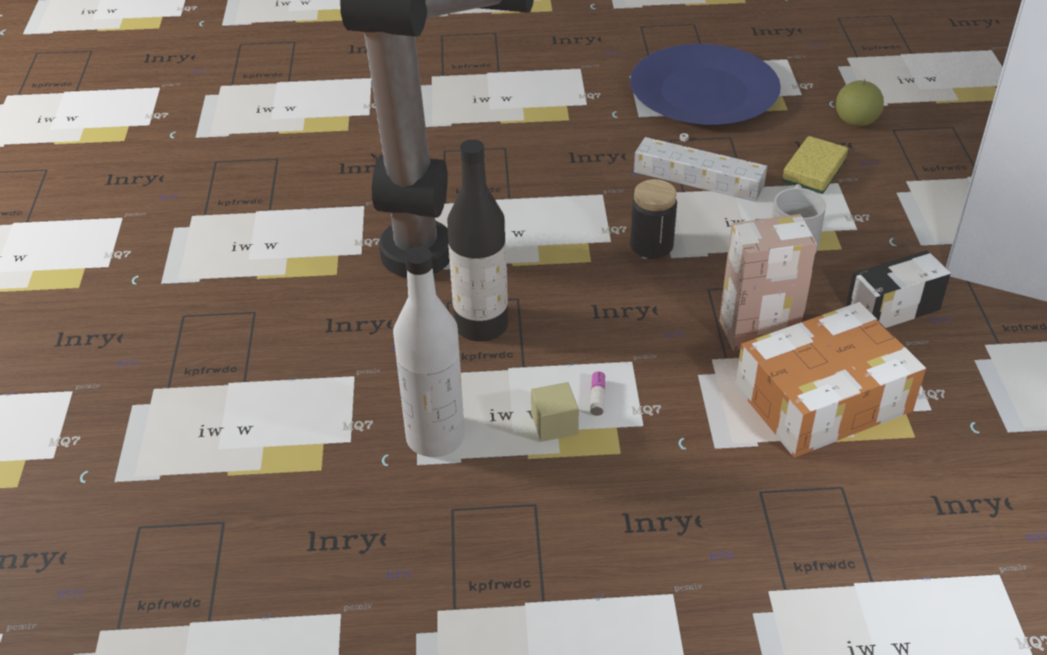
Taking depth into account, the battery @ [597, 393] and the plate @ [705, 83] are 80cm apart.
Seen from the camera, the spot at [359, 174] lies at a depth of 201cm.
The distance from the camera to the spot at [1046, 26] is 152cm.
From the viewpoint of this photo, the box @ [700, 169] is 195cm away.
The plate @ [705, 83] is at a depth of 219cm.
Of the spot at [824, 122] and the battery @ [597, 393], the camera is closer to the battery @ [597, 393].
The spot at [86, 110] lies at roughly 216cm from the camera.
